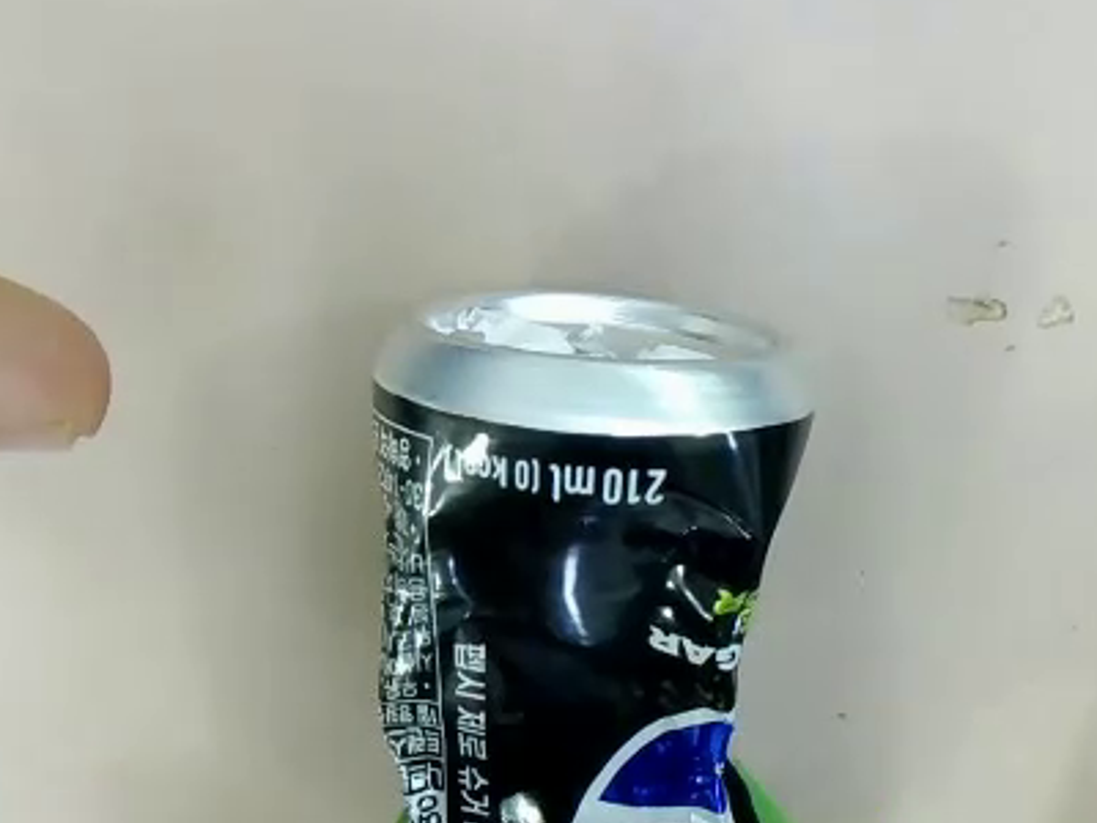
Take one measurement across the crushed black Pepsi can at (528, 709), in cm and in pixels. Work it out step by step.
Actual size ≈ 4.0 cm
Edge pixels: (381, 702), (731, 721)
Size in the image = √((731 − 381)² + (721 − 702)²) = 351 px
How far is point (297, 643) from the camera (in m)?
0.154
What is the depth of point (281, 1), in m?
0.117
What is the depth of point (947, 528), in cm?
14.5
